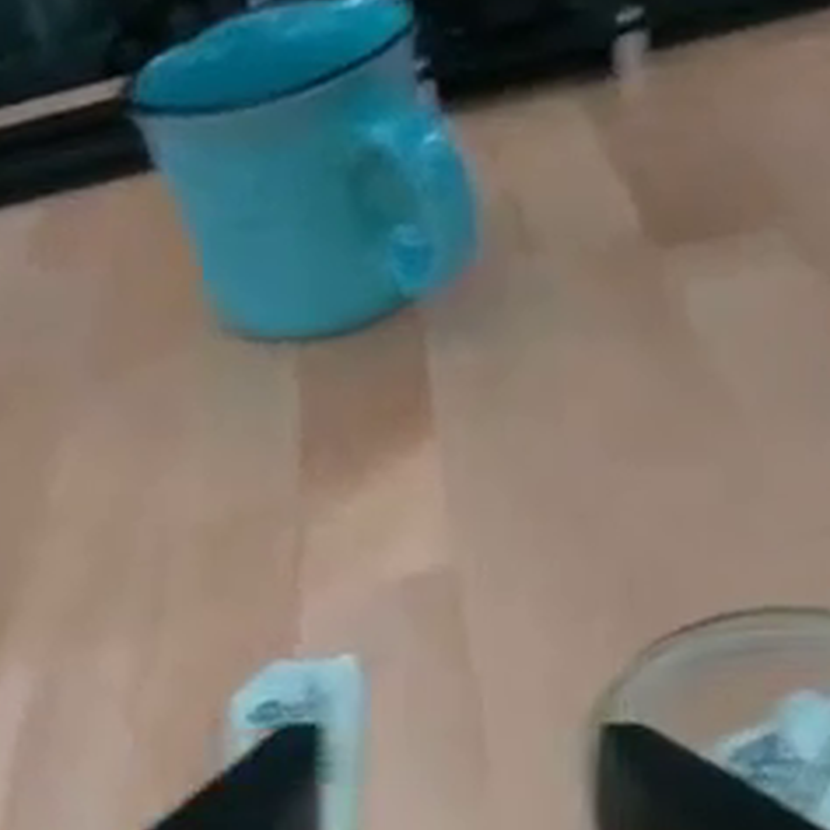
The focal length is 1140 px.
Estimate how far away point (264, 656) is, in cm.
31.8
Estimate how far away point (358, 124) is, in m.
0.376
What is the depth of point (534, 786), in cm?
26.6
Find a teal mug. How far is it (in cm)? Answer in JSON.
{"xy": [295, 131], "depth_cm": 37.3}
